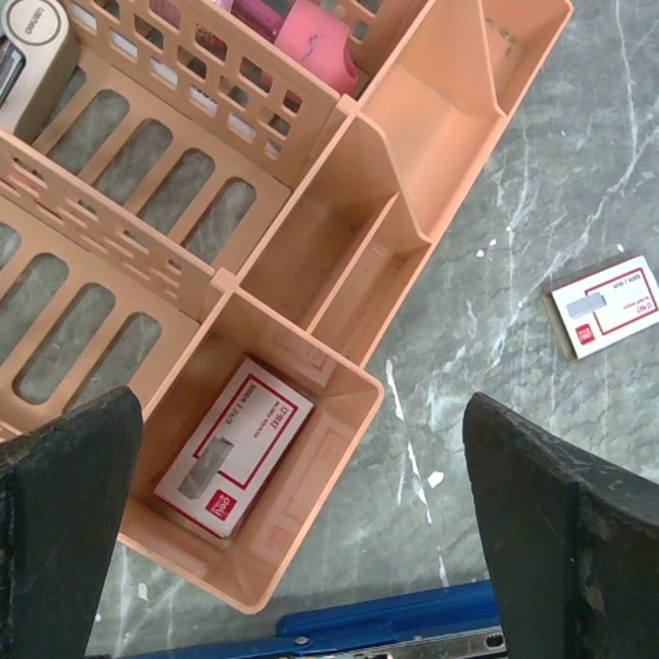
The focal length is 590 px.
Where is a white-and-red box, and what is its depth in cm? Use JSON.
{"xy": [217, 472], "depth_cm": 25.1}
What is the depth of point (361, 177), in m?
0.248
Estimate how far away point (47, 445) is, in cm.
10.2
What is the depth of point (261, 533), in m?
0.224
